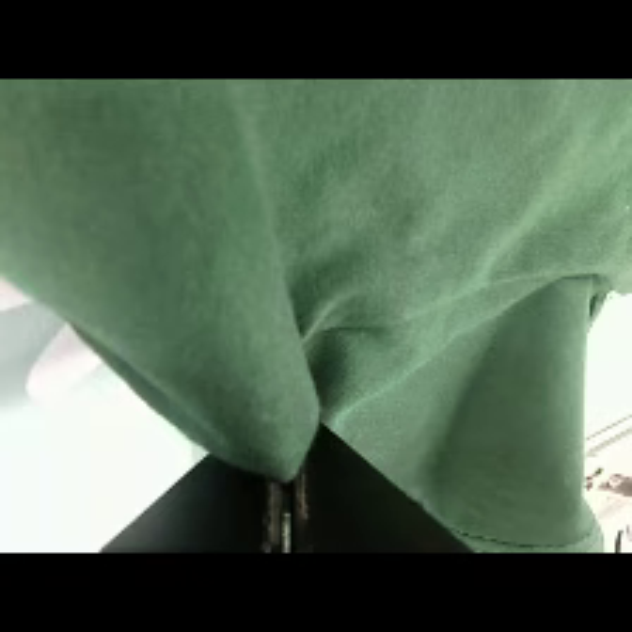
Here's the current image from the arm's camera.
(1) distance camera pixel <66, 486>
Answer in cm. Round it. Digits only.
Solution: 16
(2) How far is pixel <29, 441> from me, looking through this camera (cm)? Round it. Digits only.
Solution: 14
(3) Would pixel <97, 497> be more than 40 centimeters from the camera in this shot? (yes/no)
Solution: No.
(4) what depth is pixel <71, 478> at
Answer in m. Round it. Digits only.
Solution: 0.16
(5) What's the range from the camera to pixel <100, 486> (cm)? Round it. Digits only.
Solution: 16
